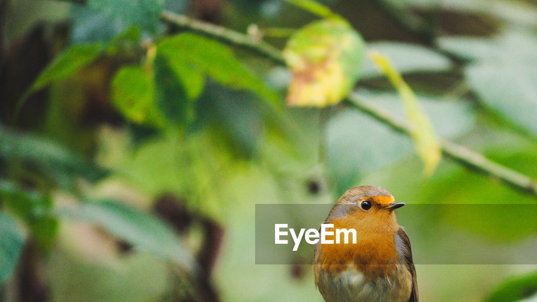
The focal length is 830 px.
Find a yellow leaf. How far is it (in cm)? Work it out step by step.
Pixel: (414, 115)
Edges: (374, 51), (434, 169)
Apparent size = √((434 − 374)² + (169 − 51)²) = 132 px
Real size ≈ 10.4 cm
Distance = focal length × real size ÷ apparent size = 830 × 10.4 ÷ 132 = 65.4 cm
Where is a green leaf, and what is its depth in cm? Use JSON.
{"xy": [531, 84], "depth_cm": 70.3}
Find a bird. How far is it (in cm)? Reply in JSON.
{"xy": [370, 274], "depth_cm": 45.6}
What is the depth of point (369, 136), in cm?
71.2
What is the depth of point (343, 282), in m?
0.455
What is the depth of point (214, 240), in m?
0.843
